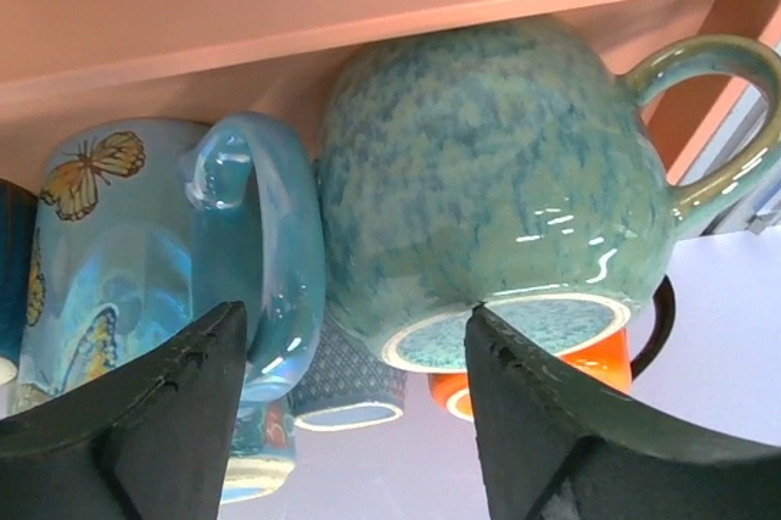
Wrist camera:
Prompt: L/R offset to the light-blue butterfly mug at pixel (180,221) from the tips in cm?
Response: 5.2 to the left

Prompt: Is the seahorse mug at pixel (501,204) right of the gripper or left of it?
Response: right

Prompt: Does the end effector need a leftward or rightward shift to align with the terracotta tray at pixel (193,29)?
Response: left

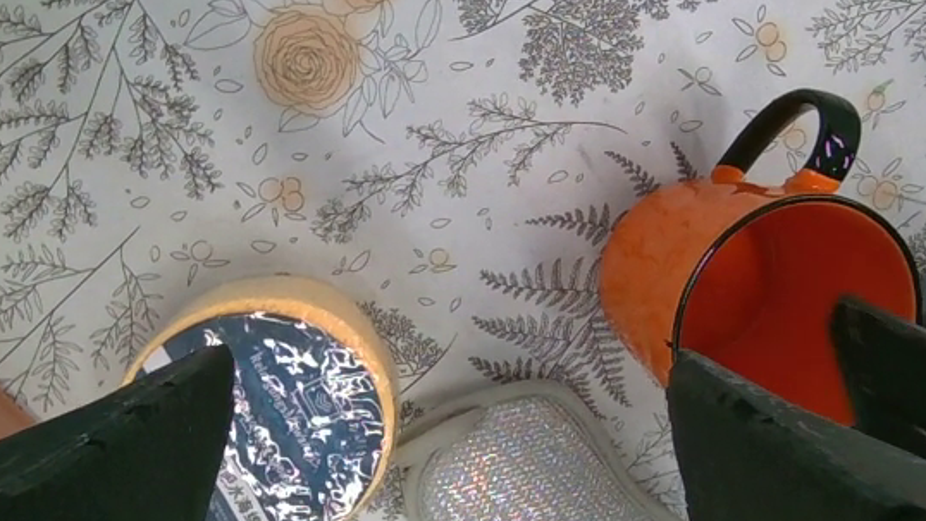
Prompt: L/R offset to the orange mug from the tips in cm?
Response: 12.7 to the right

